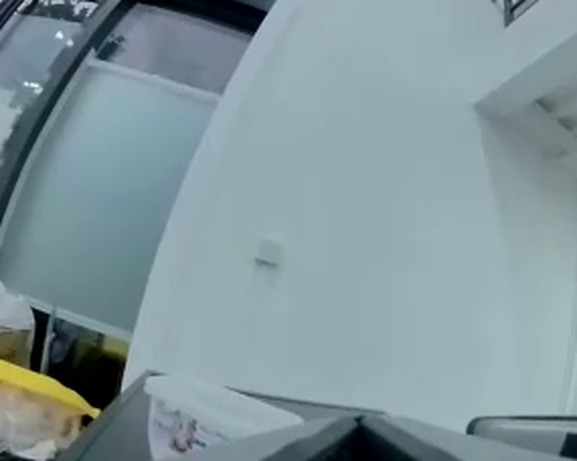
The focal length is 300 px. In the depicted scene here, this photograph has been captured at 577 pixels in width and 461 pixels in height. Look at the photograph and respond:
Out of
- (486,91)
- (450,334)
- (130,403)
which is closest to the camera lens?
(130,403)

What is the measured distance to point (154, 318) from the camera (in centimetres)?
98.6

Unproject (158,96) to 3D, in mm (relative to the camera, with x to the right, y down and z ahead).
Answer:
(-684, -700, 1548)

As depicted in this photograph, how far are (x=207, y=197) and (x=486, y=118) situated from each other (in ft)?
5.016

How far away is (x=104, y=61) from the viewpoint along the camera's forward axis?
153.8cm

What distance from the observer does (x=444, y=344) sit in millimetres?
1157

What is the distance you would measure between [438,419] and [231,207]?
1254mm

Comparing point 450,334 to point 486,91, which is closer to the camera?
point 450,334

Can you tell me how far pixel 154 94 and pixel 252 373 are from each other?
1.435 meters

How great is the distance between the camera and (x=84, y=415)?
73.8cm

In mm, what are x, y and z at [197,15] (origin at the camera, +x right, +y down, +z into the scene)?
(-583, -1285, 1685)

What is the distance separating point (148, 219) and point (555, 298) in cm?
225.7

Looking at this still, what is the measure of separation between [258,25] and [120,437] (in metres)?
2.003

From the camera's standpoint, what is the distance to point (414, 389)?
1.093 m

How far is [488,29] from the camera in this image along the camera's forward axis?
165.8 centimetres

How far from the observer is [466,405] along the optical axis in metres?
1.115

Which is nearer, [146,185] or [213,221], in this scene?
[213,221]

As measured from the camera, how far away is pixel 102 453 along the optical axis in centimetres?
27.3

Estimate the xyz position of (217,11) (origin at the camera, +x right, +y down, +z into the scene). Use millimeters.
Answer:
(-464, -1309, 1684)

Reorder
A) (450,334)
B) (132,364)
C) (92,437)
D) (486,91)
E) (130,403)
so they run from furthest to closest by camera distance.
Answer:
(486,91) → (450,334) → (132,364) → (130,403) → (92,437)

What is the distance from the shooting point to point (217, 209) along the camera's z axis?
1.120 metres

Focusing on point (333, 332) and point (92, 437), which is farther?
point (333, 332)

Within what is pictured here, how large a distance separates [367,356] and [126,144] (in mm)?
1478
